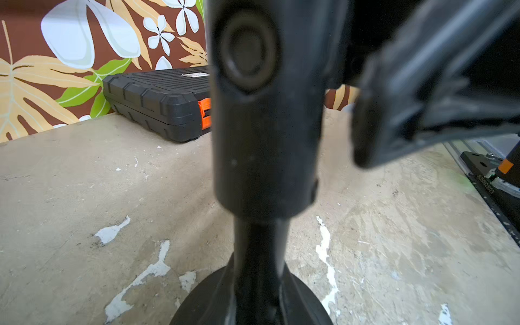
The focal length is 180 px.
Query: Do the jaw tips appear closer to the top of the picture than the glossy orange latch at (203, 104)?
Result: Nope.
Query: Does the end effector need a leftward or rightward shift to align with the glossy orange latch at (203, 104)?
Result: Looks like left.
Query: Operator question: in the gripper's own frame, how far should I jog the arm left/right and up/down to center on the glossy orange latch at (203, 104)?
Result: It's 9.8 cm to the left and 2.4 cm up.
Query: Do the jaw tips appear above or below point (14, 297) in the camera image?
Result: The jaw tips appear above point (14, 297) in the camera image.
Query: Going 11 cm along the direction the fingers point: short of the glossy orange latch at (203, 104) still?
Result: Yep.
